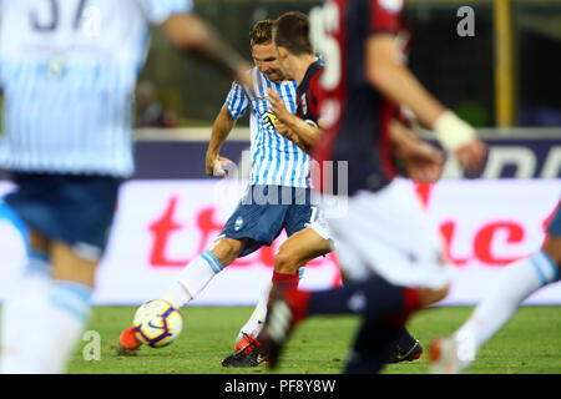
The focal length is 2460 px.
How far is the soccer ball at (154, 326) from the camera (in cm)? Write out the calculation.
Edge pixels: (132, 323), (183, 323)
Actual size: about 27.4 cm
Apparent size = 183 - 132 = 51 px
Distance = focal length * actual size / apparent size = 2460 * 27.4 / 51 = 1321.6 cm
